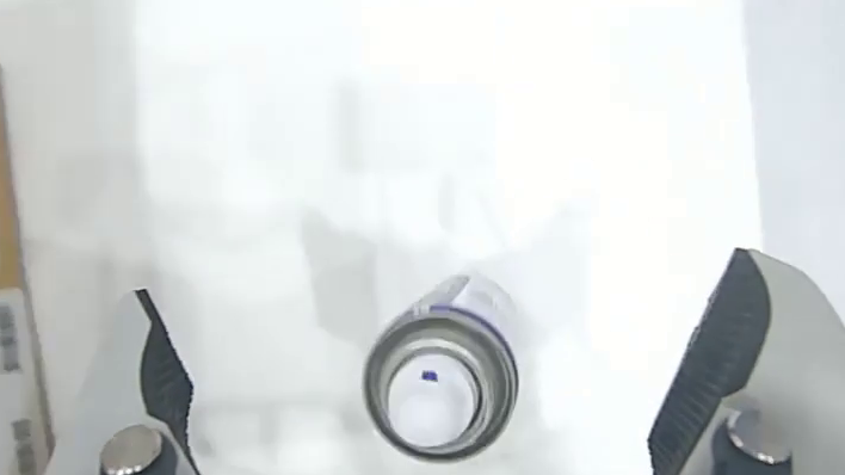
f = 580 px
(1) Please check if the white cap's width goes beyond 0.0094 metres.
Solution: Yep
(2) What's the distance to the white cap from the camera position (m)?
Solution: Approximately 0.140 metres
